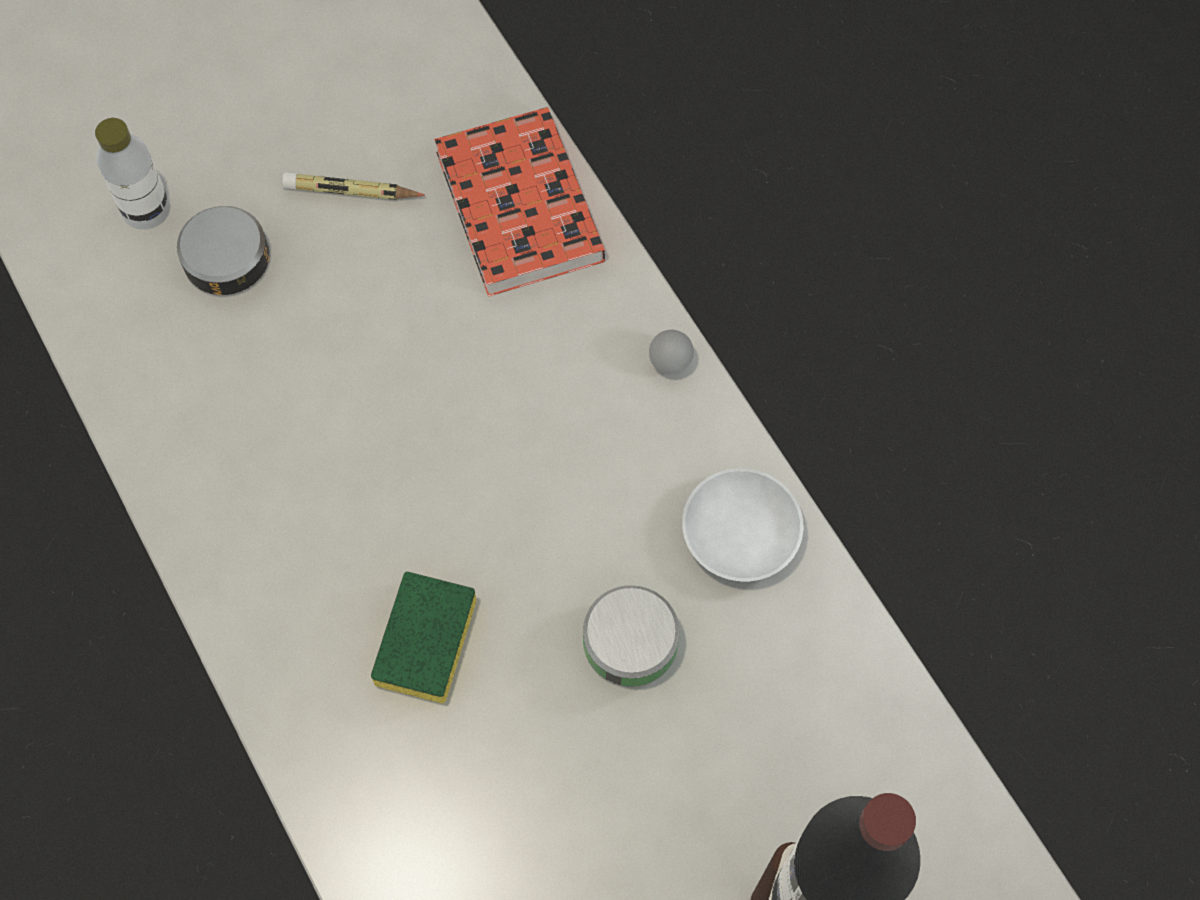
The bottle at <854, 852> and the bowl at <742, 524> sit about 0.58 m from each other.
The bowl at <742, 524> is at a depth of 1.57 m.
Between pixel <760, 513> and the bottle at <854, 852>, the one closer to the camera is the bottle at <854, 852>.
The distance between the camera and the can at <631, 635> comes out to 1.50 m.
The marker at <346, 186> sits 1.70 m from the camera.
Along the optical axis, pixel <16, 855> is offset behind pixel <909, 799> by 0.62 m.
